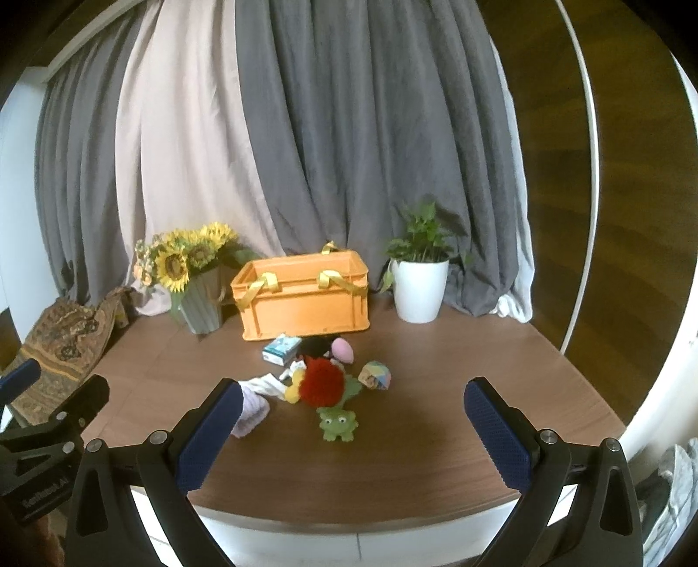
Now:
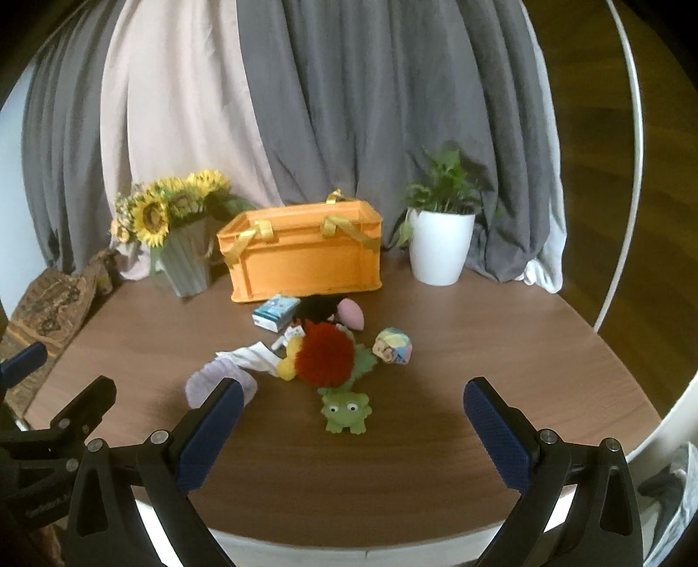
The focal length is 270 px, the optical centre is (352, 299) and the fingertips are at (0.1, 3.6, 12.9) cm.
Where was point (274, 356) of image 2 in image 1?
[281, 384]
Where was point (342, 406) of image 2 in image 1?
[334, 419]
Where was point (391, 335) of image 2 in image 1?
[374, 367]
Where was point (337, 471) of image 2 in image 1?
[331, 469]
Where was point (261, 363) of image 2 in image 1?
[272, 390]
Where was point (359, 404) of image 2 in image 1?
[347, 418]
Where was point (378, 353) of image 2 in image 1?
[362, 381]
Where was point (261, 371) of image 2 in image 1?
[272, 395]
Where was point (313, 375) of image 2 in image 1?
[313, 398]
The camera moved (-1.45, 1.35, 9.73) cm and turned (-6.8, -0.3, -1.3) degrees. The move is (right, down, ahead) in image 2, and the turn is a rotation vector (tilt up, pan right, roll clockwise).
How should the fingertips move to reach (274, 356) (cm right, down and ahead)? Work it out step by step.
In image 1: (281, 384)
Lens distortion: small
Corrected for the turn = (281, 384) rotated by (6.8, 0.3, 1.3) degrees = (283, 348)
Parallax in x = 283 - 274 = 9 px, too small to triangulate
Depth ≈ 35.5 cm
Right of the camera ≈ -10.9 cm
Down from the camera ≈ 7.9 cm
Offset = (right, down, depth) - fingertips = (-10.9, 7.9, 35.5) - (0.1, 3.6, 12.9) = (-11.0, 4.3, 22.6) cm
Between the fingers? no
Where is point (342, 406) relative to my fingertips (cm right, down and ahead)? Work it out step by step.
In image 1: (334, 419)
Lens distortion: too large to triangulate
Depth ≈ 25.1 cm
Right of the camera ≈ -1.0 cm
Down from the camera ≈ 10.5 cm
Offset = (right, down, depth) - fingertips = (-1.0, 10.5, 25.1) - (0.1, 3.6, 12.9) = (-1.1, 6.9, 12.2) cm
Between the fingers? no
